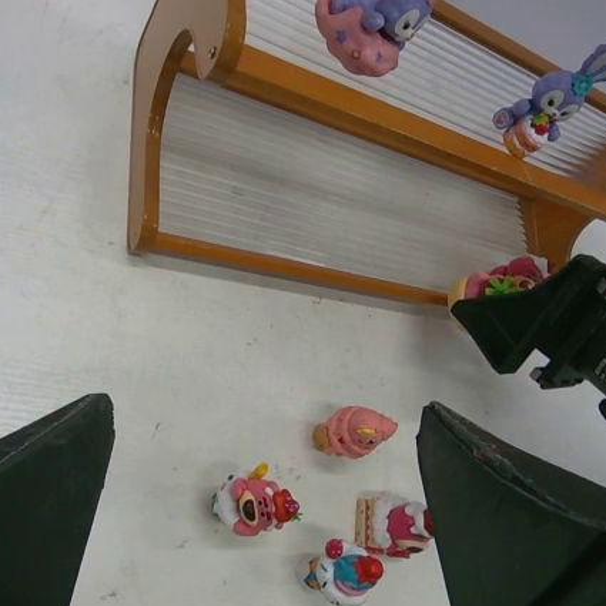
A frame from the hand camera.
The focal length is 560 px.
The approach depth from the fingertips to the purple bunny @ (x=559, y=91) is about 29.2 cm.
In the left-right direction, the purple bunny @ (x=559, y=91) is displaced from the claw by 18.9 cm to the right.
